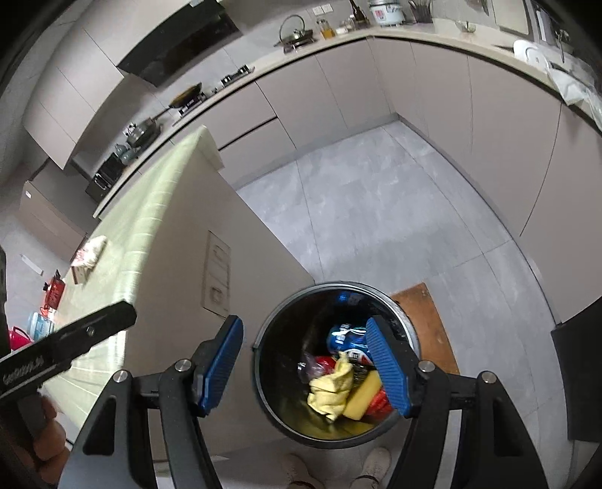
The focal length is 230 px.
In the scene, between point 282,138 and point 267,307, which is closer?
point 267,307

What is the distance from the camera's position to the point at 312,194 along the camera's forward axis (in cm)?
152.2

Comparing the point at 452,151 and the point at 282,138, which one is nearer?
the point at 452,151

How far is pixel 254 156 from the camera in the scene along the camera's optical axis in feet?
5.66

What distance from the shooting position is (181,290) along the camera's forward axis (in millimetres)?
350

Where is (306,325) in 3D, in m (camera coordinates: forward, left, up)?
(0.406, -0.006, -0.121)

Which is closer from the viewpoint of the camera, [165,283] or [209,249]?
[165,283]

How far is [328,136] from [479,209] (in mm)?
1259

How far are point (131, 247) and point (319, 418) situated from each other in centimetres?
41.2

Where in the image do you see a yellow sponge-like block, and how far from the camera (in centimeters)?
[363,395], 35.3 centimeters

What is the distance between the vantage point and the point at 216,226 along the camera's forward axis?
0.54m

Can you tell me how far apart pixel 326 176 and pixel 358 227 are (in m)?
0.54

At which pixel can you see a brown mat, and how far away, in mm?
(425, 324), 461 mm

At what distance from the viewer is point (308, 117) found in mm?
1509

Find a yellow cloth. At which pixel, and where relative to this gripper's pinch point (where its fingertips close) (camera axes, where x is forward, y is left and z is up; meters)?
(331, 388), offset (0.215, -0.046, -0.181)

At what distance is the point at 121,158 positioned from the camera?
66.19 inches

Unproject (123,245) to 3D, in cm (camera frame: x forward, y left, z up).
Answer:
(30.4, 30.4, 2.2)

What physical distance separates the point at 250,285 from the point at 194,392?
21.60 inches

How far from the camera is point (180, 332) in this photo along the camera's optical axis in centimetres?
30.9

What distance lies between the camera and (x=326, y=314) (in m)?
0.40

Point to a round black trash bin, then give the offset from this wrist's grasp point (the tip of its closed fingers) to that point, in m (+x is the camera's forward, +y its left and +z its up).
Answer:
(263,391), offset (0.178, 0.061, -0.166)

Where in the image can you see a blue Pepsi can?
(348, 339)
